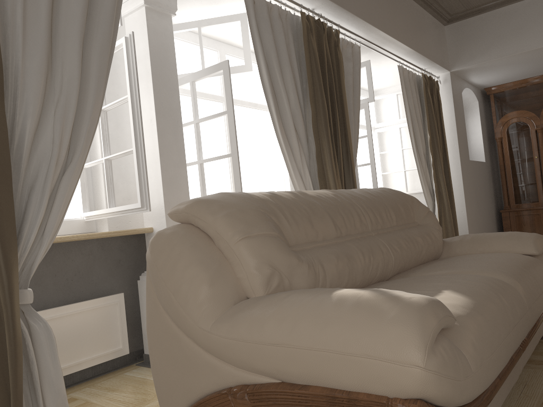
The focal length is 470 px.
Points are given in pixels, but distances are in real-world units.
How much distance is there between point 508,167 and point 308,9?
453cm

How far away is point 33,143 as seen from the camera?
1.82 meters

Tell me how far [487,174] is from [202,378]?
612 centimetres

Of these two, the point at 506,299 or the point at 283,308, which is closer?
the point at 283,308

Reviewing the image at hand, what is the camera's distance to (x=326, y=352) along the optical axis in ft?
3.73

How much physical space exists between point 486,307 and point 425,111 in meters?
4.21

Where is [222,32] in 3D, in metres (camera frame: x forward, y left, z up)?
(3.77, 0.39, 1.37)

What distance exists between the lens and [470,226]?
564cm

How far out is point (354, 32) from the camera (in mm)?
4064

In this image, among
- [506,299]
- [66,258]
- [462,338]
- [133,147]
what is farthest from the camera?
[66,258]

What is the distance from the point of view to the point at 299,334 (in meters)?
1.20

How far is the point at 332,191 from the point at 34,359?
1.44 metres

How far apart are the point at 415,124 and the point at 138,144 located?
11.4 ft

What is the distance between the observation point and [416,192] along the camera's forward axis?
583 centimetres

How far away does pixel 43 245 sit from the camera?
1758mm

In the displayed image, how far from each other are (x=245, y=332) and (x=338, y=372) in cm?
30

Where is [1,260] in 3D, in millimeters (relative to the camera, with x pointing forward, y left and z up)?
(1582, 909, -192)

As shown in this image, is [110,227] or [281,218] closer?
[281,218]

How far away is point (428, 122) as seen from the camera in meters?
5.16

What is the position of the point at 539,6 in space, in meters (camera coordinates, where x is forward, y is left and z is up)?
(5.04, -2.87, 2.11)

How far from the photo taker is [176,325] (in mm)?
1515

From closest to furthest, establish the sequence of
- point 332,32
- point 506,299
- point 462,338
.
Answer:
point 462,338 < point 506,299 < point 332,32
